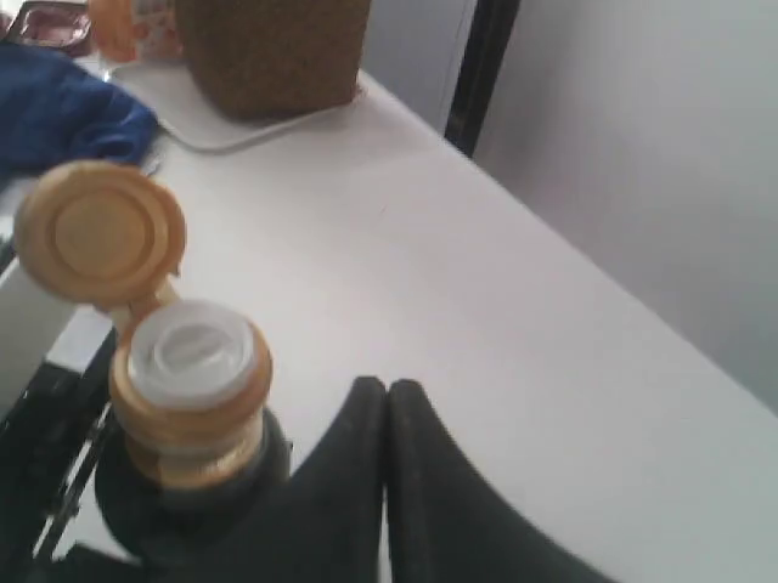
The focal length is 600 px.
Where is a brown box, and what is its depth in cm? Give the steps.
Location: (274, 49)
Endpoints: (185, 61), (360, 61)
Size in the image = 360 - 185 = 175 px
Real size: about 18.9 cm
Distance from the camera = focal length * real size / size in the image = 600 * 18.9 / 175 = 64.8 cm
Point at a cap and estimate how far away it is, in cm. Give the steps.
Location: (100, 230)
Endpoints: (84, 302), (116, 164)
Size in the image = sqrt((116 - 84)^2 + (302 - 164)^2) = 142 px
Real size: about 3.7 cm
Distance from the camera = focal length * real size / size in the image = 600 * 3.7 / 142 = 15.6 cm
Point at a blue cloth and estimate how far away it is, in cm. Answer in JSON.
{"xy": [62, 115], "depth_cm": 54.6}
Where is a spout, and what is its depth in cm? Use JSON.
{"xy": [190, 352], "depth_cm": 15.8}
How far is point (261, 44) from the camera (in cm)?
59.2
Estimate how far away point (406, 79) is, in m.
1.20
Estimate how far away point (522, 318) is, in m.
0.50
